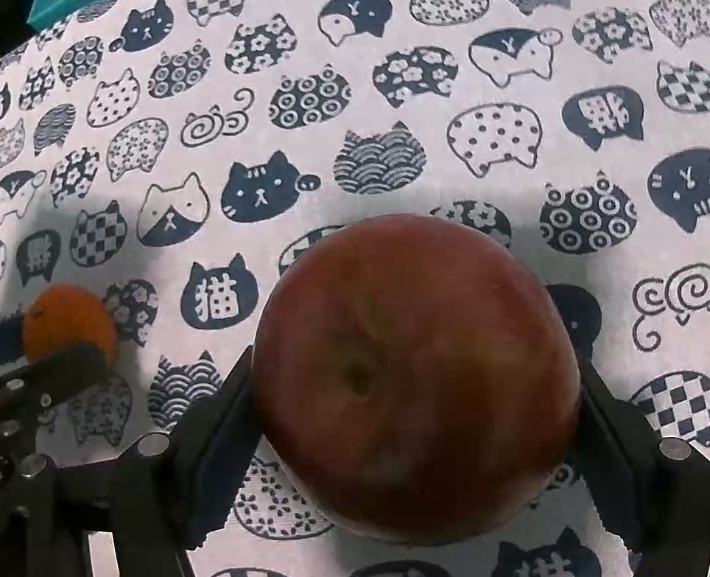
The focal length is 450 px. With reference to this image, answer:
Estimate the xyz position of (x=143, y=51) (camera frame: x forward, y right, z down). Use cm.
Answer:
(23.1, -13.6, -14.0)

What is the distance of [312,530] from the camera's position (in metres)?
0.150

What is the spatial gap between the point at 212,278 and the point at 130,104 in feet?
0.415

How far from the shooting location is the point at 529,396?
79mm

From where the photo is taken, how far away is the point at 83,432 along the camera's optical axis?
0.186 metres

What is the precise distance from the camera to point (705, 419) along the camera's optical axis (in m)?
0.129

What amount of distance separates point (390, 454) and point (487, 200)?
126 millimetres

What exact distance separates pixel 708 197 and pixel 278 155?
7.62 inches

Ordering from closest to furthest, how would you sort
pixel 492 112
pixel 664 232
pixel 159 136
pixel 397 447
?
pixel 397 447 < pixel 664 232 < pixel 492 112 < pixel 159 136

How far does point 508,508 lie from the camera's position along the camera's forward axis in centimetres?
8.4

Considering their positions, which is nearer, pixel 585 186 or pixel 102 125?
pixel 585 186

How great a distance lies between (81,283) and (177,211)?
0.225 feet

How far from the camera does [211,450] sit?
83mm

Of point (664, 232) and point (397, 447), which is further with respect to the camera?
point (664, 232)

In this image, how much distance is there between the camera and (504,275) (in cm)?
8.6

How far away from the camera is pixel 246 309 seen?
18.8 centimetres

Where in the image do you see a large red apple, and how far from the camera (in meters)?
(414, 374), 0.080 meters

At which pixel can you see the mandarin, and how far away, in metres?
[68, 326], 0.164 metres

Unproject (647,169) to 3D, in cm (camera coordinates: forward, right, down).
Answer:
(15.8, 12.3, -4.8)
